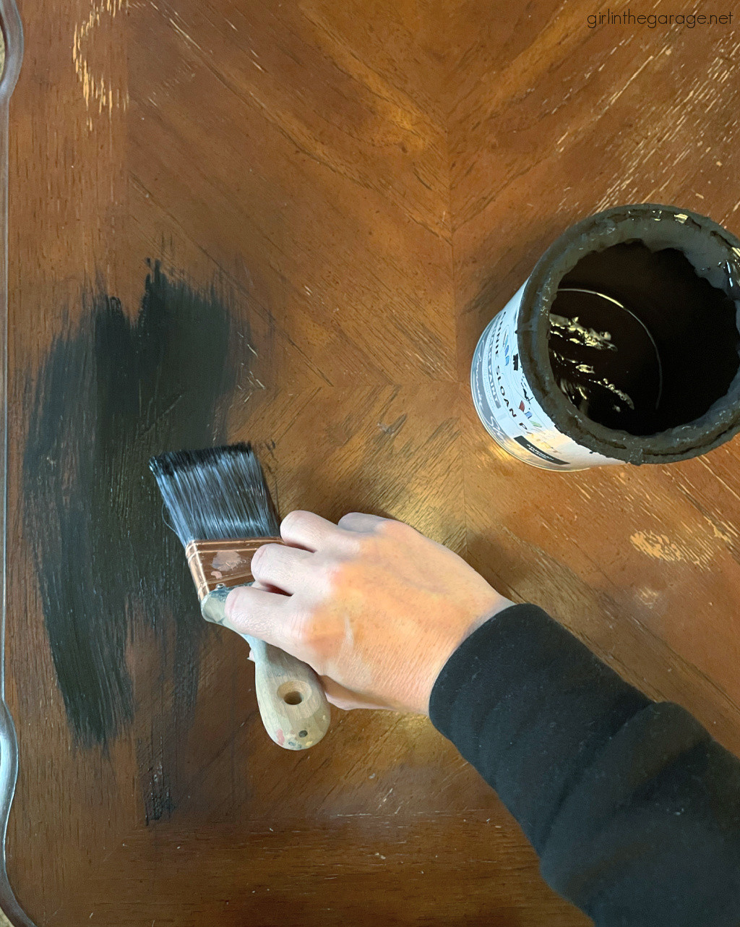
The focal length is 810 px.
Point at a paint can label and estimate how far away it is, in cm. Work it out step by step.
Position in the image: (519, 400)
Endpoints: (483, 332), (556, 469)
Apparent size = √((556 − 483)² + (469 − 332)²) = 155 px
Real size ≈ 7.2 cm
Distance from the camera = focal length × real size ÷ apparent size = 810 × 7.2 ÷ 155 = 37.6 cm
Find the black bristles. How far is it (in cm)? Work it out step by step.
Position in the image: (216, 493)
Endpoints: (149, 468), (279, 521)
Apparent size = √((279 − 149)² + (521 − 468)²) = 140 px
Real size ≈ 7.4 cm
Distance from the camera = focal length × real size ÷ apparent size = 810 × 7.4 ÷ 140 = 42.8 cm
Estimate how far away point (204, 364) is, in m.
0.44
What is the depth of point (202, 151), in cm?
44.2
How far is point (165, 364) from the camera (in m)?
0.44
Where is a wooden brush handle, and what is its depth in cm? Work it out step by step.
Position in the image: (280, 684)
Endpoints: (213, 589), (316, 742)
Apparent size = √((316 − 213)² + (742 − 589)²) = 184 px
Real size ≈ 8.3 cm
Distance from the camera = focal length × real size ÷ apparent size = 810 × 8.3 ÷ 184 = 36.5 cm
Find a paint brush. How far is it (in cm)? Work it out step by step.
Position in the image: (224, 562)
Endpoints: (194, 450), (305, 745)
Apparent size = √((305 − 194)² + (745 − 450)²) = 315 px
Real size ≈ 16.3 cm
Distance from the camera = focal length × real size ÷ apparent size = 810 × 16.3 ÷ 315 = 41.9 cm
